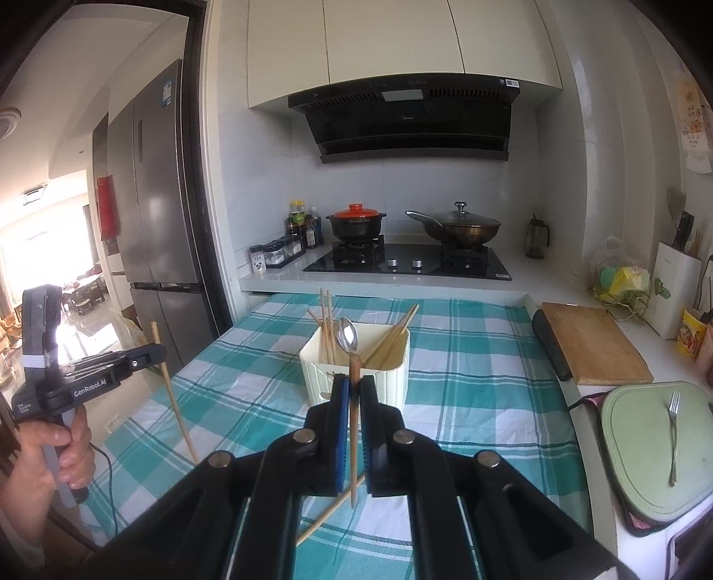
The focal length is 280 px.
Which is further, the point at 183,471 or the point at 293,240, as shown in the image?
the point at 293,240

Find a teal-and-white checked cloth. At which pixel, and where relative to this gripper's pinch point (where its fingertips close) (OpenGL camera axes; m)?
[468, 402], offset (0.206, -0.129, -0.307)

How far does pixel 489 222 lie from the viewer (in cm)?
87.0

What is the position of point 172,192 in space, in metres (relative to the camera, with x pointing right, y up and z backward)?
(-0.737, 0.474, -0.871)

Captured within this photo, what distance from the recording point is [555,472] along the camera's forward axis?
0.267 metres

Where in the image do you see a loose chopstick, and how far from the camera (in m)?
(328,513), 0.279 m

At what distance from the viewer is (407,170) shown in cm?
116.7

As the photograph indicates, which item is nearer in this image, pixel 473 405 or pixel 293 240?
pixel 473 405

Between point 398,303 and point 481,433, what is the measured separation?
49.8 centimetres

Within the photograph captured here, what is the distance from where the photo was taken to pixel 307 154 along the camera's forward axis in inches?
49.78

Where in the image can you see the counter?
[592,445]

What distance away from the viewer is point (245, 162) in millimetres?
944

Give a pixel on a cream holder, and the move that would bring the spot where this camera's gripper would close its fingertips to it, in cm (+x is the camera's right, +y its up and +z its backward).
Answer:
(387,381), offset (4.8, -6.4, -24.0)

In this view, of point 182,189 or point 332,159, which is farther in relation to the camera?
point 332,159

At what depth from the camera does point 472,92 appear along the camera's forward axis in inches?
27.33

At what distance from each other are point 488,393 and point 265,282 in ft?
2.706

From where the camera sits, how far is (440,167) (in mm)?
1111

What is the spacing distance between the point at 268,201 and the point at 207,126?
0.479m

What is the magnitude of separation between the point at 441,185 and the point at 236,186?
90.5 centimetres

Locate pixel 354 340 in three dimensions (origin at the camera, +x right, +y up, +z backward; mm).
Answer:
(3, -55, -477)

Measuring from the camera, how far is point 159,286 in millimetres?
1150
